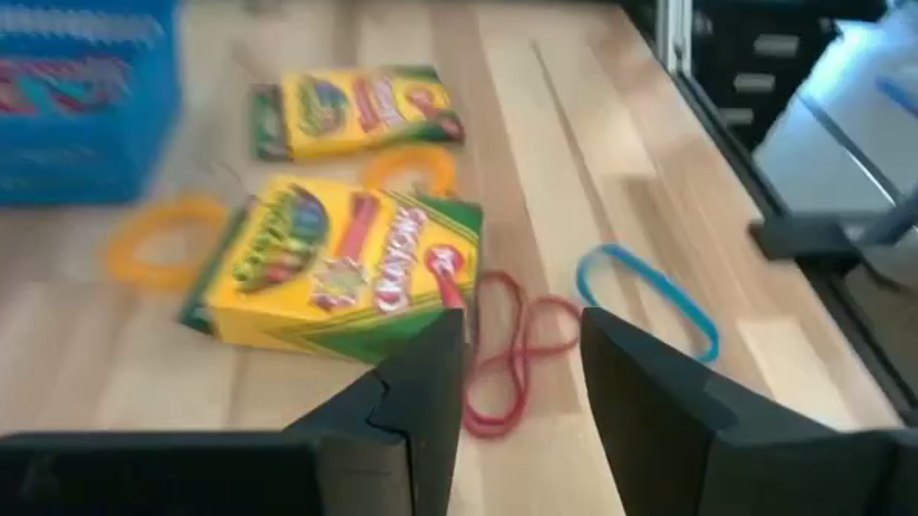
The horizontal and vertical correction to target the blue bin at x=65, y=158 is 18.0 cm left and 1.9 cm up.
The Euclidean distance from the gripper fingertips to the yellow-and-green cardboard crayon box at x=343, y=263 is 10.8 cm.
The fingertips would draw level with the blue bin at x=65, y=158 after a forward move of 10.4 cm.
